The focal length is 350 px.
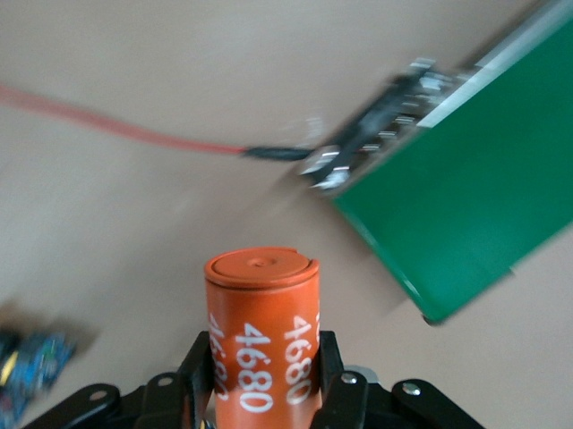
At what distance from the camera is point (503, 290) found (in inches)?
14.90

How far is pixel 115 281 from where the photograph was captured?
1.020ft

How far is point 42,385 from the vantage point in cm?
29.8

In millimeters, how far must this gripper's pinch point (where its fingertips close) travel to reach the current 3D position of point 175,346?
216

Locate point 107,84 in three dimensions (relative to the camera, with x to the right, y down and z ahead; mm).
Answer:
(-135, -100, 257)

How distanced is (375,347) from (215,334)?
29.4 centimetres

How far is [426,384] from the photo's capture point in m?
0.108

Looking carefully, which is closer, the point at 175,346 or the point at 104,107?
the point at 104,107

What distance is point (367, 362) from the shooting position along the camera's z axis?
1.263ft

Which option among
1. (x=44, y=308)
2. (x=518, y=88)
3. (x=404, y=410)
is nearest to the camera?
(x=404, y=410)

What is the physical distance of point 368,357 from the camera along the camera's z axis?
38.3 centimetres

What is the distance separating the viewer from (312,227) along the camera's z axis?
32.0 cm

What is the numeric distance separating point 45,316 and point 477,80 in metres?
0.401

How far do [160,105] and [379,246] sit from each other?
0.199m

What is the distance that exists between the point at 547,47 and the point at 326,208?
7.57 inches

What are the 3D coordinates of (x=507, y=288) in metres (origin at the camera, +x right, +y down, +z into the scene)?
(0.240, 0.077, 0.378)

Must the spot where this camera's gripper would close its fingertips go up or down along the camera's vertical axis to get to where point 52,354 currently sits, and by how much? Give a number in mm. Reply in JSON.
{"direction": "down", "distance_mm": 57}

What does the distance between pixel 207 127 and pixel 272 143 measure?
0.054m

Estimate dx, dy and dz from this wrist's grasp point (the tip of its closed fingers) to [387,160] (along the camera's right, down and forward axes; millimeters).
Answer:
(77, -102, 72)

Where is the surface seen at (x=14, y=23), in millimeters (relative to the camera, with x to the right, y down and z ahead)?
(-188, -133, 237)

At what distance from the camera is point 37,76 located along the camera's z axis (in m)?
0.249

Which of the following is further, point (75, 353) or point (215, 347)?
point (75, 353)

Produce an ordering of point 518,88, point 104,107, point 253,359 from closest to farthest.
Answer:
point 253,359
point 518,88
point 104,107

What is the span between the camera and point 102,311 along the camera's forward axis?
0.319 m

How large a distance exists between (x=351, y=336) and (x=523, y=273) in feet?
0.657

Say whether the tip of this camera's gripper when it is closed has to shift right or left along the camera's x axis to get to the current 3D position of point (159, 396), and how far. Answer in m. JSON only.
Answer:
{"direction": "left", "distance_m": 0.030}

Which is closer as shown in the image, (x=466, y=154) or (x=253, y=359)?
(x=253, y=359)
